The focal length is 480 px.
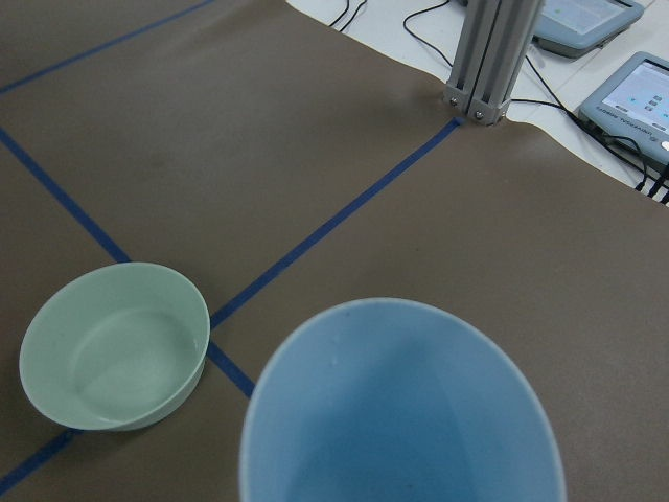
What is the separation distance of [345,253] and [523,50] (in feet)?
0.87

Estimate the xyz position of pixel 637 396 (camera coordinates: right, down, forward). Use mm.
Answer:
(220, 108, 350)

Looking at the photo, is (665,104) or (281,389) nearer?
(281,389)

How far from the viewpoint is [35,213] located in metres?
0.43

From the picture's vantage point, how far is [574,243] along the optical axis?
1.415 ft

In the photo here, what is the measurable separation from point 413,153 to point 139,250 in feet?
0.92

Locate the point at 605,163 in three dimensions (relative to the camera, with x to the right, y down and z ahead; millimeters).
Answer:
(351, -111, 623)

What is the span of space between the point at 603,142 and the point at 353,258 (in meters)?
0.44

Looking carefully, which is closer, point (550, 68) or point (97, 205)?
point (97, 205)

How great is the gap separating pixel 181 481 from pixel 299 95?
1.328ft

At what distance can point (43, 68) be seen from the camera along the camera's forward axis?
56.2 centimetres

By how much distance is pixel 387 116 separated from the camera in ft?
1.73

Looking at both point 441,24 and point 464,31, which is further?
point 441,24

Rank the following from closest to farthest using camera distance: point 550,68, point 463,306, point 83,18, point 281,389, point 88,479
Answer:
point 281,389, point 88,479, point 463,306, point 83,18, point 550,68

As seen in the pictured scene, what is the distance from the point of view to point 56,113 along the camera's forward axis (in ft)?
1.69

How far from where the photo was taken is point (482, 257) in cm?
41.9

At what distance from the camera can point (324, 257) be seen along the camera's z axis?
0.41 metres

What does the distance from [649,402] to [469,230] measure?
18.8cm

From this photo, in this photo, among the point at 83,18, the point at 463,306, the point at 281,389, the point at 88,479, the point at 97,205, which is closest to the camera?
the point at 281,389

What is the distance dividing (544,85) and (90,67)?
62.5 cm

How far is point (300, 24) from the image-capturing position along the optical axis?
2.084ft

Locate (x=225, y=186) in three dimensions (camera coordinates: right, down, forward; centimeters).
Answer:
(-10.4, -6.0, 46.0)

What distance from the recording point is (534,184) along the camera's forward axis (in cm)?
47.2
